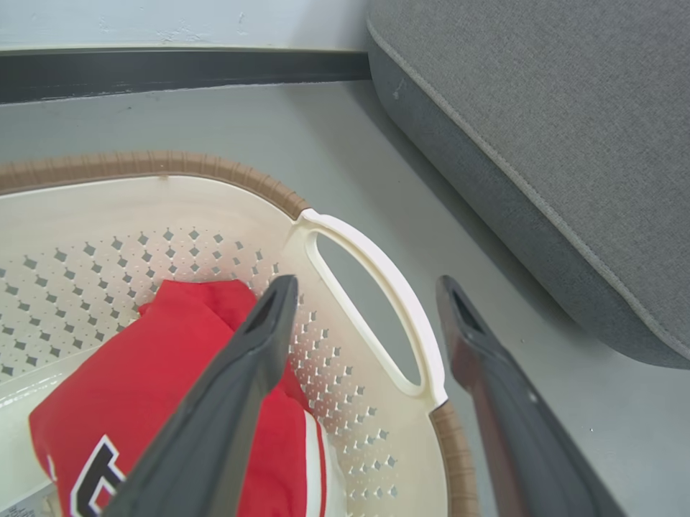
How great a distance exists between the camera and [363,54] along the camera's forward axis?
52.4 centimetres

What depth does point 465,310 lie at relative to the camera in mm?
91

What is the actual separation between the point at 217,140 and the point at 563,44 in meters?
0.34

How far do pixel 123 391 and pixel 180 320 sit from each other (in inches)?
1.70

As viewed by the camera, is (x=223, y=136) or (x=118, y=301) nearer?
(x=118, y=301)

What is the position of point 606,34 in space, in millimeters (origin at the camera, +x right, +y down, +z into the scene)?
(204, -177, 253)

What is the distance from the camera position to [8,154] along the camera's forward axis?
289mm

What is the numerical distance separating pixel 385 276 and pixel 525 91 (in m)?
0.27

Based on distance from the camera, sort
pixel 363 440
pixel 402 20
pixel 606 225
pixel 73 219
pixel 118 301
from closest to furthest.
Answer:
pixel 73 219 → pixel 363 440 → pixel 118 301 → pixel 606 225 → pixel 402 20

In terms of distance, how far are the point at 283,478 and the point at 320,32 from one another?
0.51 meters

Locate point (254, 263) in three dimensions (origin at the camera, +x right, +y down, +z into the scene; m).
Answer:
(-0.054, 0.003, 0.212)

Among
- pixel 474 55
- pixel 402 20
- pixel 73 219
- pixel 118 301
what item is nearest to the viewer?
pixel 73 219

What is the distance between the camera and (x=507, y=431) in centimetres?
6.3

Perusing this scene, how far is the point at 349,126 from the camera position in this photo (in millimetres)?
481

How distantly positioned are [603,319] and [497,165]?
0.19m

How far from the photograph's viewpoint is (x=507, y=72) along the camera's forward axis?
314 millimetres

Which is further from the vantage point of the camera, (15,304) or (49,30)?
(49,30)

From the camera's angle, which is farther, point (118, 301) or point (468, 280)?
point (468, 280)

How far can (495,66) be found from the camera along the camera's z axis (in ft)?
1.05

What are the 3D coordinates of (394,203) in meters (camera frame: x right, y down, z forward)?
(0.064, -0.068, 0.429)

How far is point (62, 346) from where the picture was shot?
0.678 feet

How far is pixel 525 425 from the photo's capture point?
0.201 feet

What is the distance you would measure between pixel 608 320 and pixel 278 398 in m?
0.33
